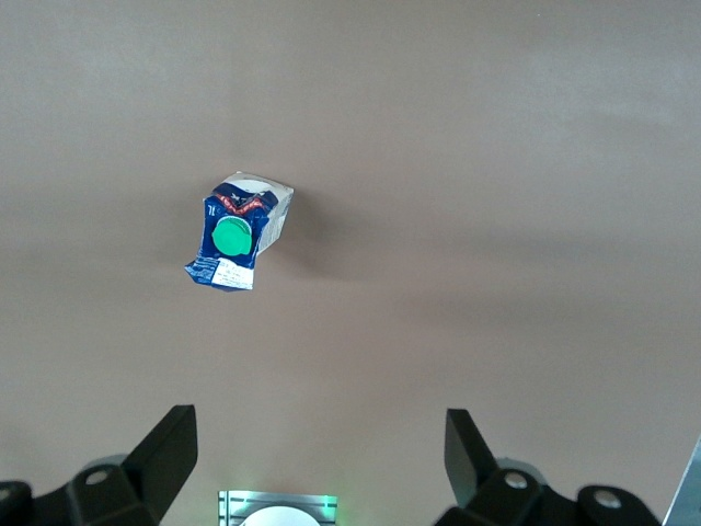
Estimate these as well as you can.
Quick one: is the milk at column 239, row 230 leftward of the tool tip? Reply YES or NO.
YES.

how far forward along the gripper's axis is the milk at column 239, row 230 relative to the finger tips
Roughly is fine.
8 inches.

